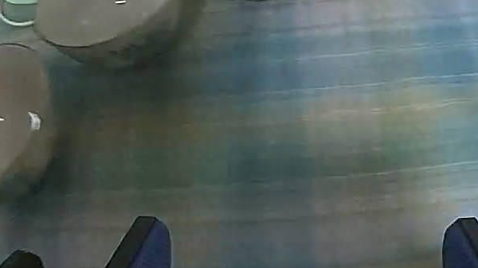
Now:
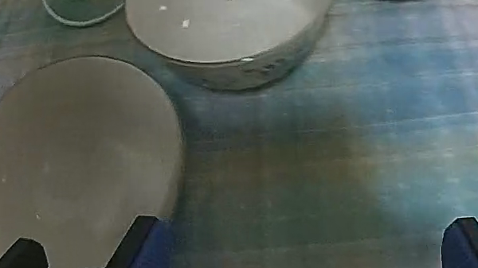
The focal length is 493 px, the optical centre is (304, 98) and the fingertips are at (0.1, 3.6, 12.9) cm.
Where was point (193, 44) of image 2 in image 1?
[88, 39]
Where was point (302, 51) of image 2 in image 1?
[163, 39]
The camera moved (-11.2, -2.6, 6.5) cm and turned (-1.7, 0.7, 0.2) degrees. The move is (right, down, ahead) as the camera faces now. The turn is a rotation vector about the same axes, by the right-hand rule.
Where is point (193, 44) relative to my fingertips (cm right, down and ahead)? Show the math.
In image 1: (88, 39)
Lens distortion: too large to triangulate
Depth by eye ≈ 30.7 cm
Right of the camera ≈ -7.1 cm
Down from the camera ≈ -3.5 cm
From the fingertips = (right, down, depth) − fingertips = (-7.1, -3.5, 30.7) − (0.1, 3.6, 12.9) = (-7.2, -7.1, 17.8) cm
Between the fingers? no
